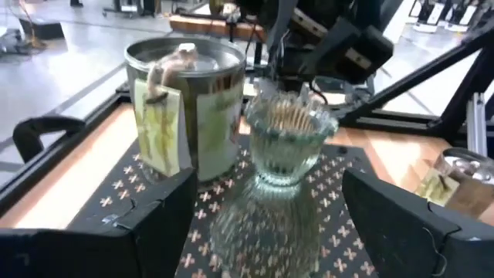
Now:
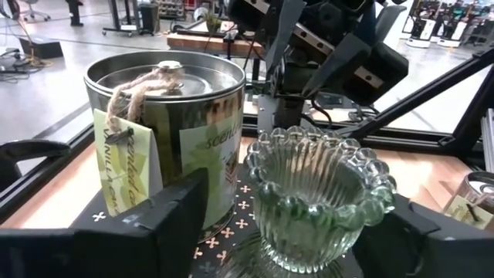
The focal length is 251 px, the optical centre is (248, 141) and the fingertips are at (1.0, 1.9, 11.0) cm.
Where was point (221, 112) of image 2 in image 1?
[226, 85]
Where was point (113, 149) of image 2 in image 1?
[149, 109]
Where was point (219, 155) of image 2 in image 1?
[225, 118]
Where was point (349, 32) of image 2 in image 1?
[341, 17]
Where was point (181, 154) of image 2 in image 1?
[196, 115]
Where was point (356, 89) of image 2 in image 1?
[347, 70]
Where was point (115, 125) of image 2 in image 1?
[152, 93]
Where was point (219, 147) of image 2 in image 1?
[225, 112]
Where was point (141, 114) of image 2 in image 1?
[170, 84]
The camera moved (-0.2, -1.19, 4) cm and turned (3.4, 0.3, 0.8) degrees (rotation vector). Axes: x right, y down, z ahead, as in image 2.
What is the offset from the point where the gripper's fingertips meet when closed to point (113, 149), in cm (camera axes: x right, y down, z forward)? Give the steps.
Same point in image 1: (149, 109)
Lens distortion: small
Without the rotation = (149, 109) rotated by (-3.4, -0.3, -0.8) degrees = (148, 125)
Parallax in x = 148 − 113 = 35 px
Pixels from centre = 148 − 248 = -100 px
Depth = (focal length × move right − pixels from centre × move ahead) / parallax = (251 × (-0.2) − (-100) × 4) / 35 = (-50.2 − (-400)) / 35 = 349.8 / 35 = 10.0 cm
Right of the camera = (x − centre x) × depth / focal length = (113 − 248) × 10.0 / 251 = -5.4 cm
Down from the camera = (y − centre y) × depth / focal length = (149 − 141) × 10.0 / 251 = 0.3 cm
From the fingertips = (right, down, depth) − fingertips = (-5.4, 0.3, 10.0) − (1.0, 1.9, 11.0) = (-6.4, -1.6, -1.0) cm
Between the fingers? no
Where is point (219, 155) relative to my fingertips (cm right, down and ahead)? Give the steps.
Same point in image 1: (225, 118)
Lens distortion: small
Without the rotation = (225, 118) rotated by (-3.4, -0.3, -0.8) degrees = (224, 133)
Parallax in y = 133 − 155 = -22 px
Pixels from centre = 133 − 141 = -8 px
Depth = (focal length × move down − pixels from centre × move ahead) / parallax = (251 × (-1.19) − (-8) × 4) / (-22) = (-298.69 − (-32)) / (-22) = -266.69 / (-22) = 12.1 cm
Right of the camera = (x − centre x) × depth / focal length = (219 − 248) × 12.1 / 251 = -1.4 cm
Down from the camera = (y − centre y) × depth / focal length = (155 − 141) × 12.1 / 251 = 0.7 cm
From the fingertips = (right, down, depth) − fingertips = (-1.4, 0.7, 12.1) − (1.0, 1.9, 11.0) = (-2.4, -1.2, 1.1) cm
Between the fingers? maybe
